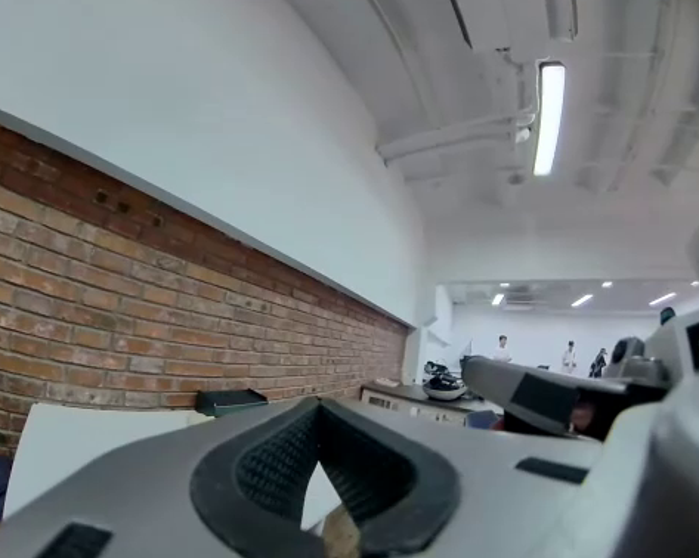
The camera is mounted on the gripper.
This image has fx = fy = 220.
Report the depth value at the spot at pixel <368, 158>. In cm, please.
175.4 cm.
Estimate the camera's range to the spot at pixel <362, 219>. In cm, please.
157.8 cm.
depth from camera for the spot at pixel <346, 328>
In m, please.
1.627 m.
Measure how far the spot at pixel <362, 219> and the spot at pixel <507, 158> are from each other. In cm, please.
205.6 cm.
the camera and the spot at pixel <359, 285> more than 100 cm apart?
Yes.
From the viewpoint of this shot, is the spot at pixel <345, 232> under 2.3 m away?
Yes.
